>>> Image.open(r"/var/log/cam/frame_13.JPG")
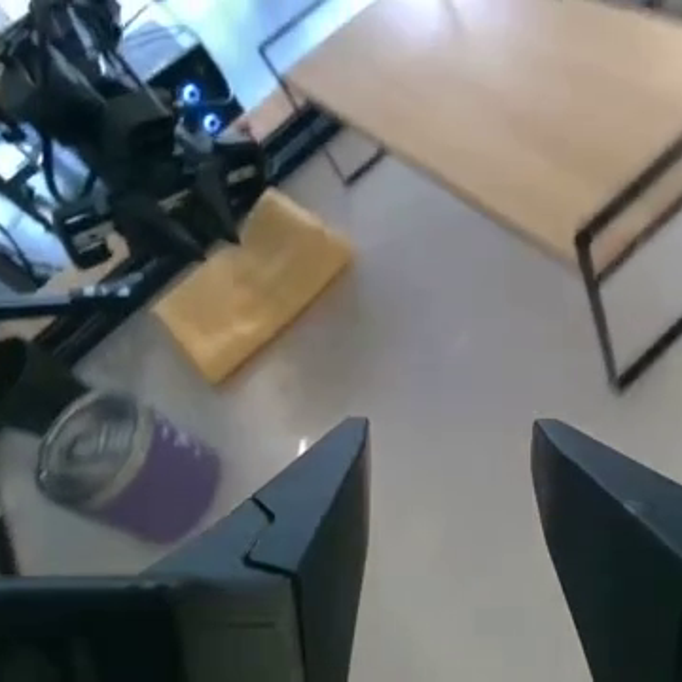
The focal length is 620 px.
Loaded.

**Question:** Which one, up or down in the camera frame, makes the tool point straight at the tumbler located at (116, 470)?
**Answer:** down

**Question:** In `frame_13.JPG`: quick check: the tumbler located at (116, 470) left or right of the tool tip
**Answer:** left

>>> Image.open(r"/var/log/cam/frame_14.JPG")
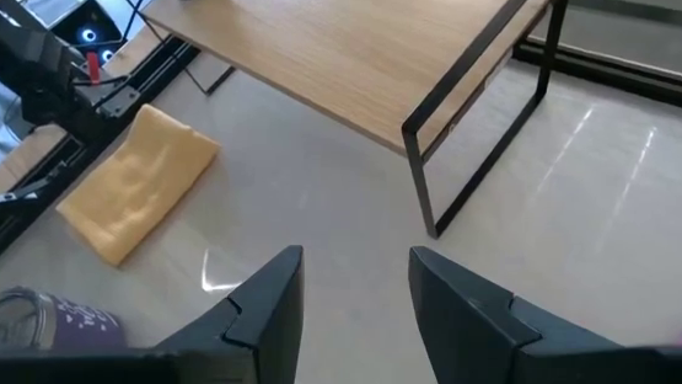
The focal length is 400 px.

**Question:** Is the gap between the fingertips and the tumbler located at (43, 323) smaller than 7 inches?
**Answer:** no

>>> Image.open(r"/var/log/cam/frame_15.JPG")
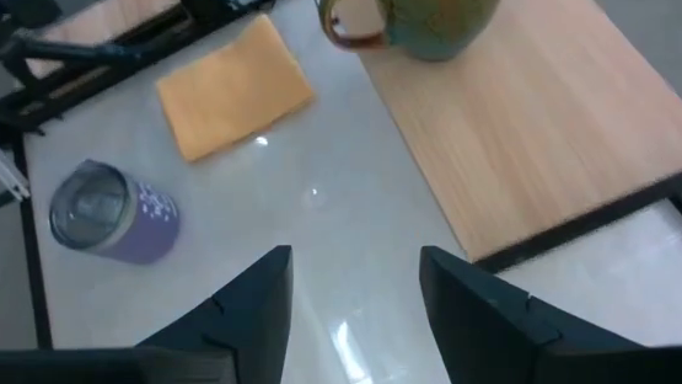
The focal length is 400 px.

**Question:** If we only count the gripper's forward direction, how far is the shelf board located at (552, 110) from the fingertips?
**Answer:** ~8.8 inches

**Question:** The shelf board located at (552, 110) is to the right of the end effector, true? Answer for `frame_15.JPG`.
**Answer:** yes

